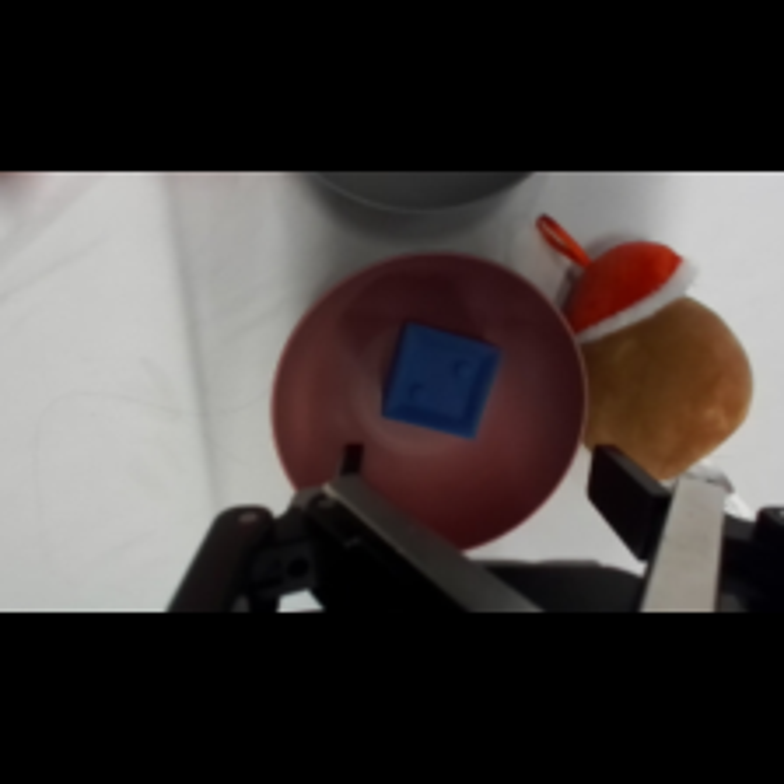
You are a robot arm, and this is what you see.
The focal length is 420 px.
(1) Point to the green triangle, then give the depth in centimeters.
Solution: Not found.
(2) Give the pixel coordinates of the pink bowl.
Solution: column 316, row 376
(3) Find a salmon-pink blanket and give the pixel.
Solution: No salmon-pink blanket in this image.
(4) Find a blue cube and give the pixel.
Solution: column 439, row 379
